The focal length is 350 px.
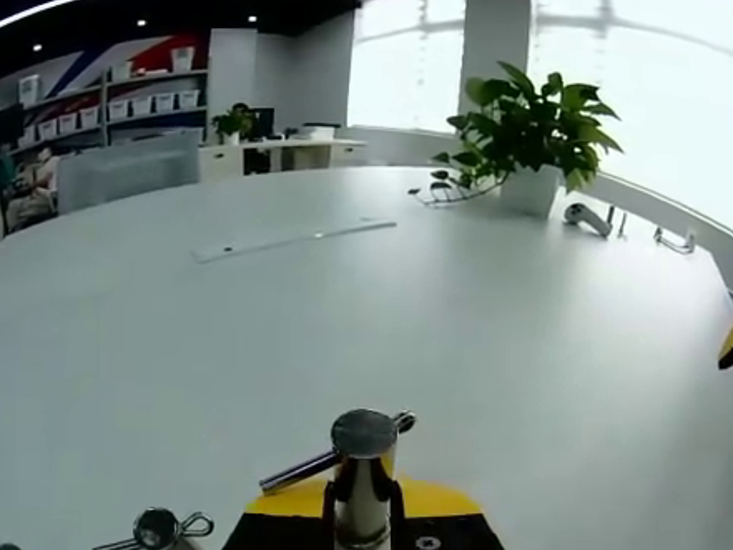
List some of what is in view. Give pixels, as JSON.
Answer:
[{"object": "thin silver cotter pin", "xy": [305, 464]}]

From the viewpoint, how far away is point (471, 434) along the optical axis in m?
0.173

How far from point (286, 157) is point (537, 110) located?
3.414 meters

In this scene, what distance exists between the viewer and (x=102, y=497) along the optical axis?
10.7 centimetres

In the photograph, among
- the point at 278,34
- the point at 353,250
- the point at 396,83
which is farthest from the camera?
the point at 278,34

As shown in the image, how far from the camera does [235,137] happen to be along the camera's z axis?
2962mm

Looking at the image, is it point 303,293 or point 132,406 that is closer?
point 132,406

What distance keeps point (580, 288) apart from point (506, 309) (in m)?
0.158

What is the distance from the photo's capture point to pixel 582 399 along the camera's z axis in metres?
0.201

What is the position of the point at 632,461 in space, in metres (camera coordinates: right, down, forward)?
(0.168, 0.106, 0.148)

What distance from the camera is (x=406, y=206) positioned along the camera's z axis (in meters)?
0.657

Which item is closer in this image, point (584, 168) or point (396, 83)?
point (584, 168)

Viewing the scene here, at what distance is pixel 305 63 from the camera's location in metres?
4.556

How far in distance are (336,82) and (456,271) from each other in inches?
178.74

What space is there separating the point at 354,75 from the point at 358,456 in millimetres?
4535

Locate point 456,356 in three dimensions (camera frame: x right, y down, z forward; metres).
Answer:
(0.065, 0.057, 0.241)

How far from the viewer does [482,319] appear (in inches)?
11.47

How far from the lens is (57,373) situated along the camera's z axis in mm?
177
